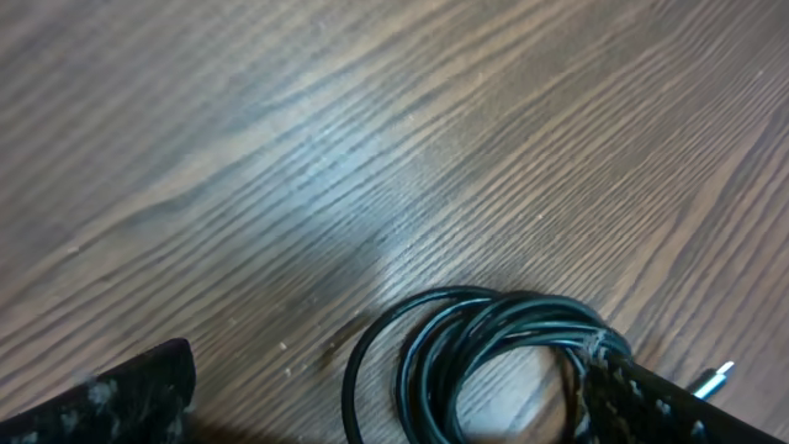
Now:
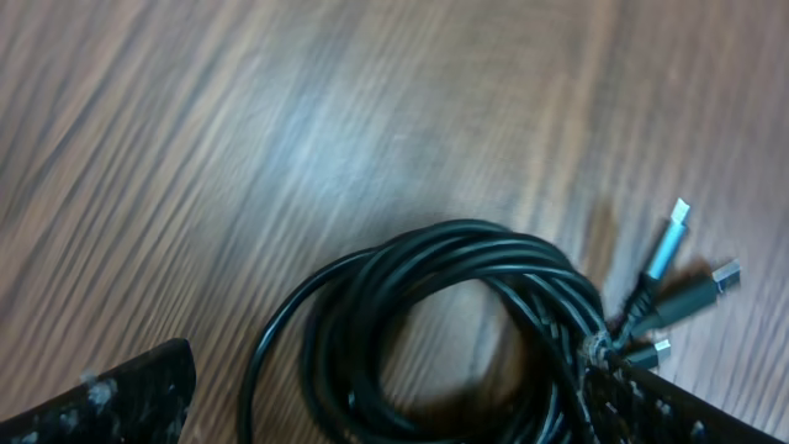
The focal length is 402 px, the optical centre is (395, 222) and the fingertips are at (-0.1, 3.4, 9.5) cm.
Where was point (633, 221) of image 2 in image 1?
[673, 359]
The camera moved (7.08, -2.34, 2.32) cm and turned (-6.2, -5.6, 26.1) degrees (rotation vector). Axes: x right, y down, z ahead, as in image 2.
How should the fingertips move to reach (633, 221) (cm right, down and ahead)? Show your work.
Same point in image 1: (673, 359)
Lens distortion: small
Corrected for the turn = (673, 359) rotated by (6.2, 5.6, -26.1) degrees = (755, 170)
Parallax in x = 755 - 633 = 122 px
Pixels from centre = 755 - 395 = 360 px
Depth = (focal length * move right - pixels from centre * move ahead) / parallax = (402 * 7.08 - 360 * 2.32) / 122 = (2846.16 - 835.2) / 122 = 2010.96 / 122 = 16.5 cm
Right of the camera = (x - centre x) * depth / focal length = (633 - 395) * 16.5 / 402 = 9.8 cm
Down from the camera = (y - centre y) * depth / focal length = (221 - 222) * 16.5 / 402 = 0.0 cm
Offset = (right, down, depth) - fingertips = (9.8, 0.0, 16.5) - (-0.1, 3.4, 9.5) = (9.9, -3.4, 7.0) cm
Between the fingers? no
